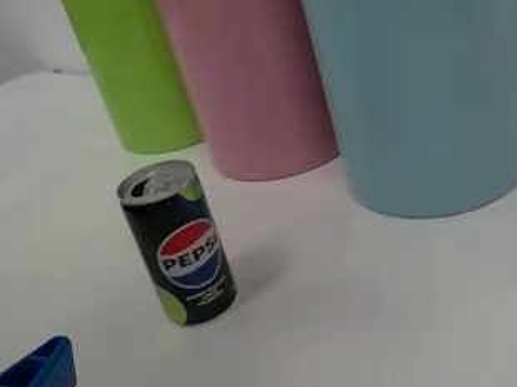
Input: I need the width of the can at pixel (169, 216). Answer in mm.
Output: 50
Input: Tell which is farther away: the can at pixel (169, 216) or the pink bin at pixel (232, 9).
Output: pink bin
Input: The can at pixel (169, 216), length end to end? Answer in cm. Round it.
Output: 11
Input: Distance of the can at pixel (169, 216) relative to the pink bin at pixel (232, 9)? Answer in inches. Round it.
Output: 8
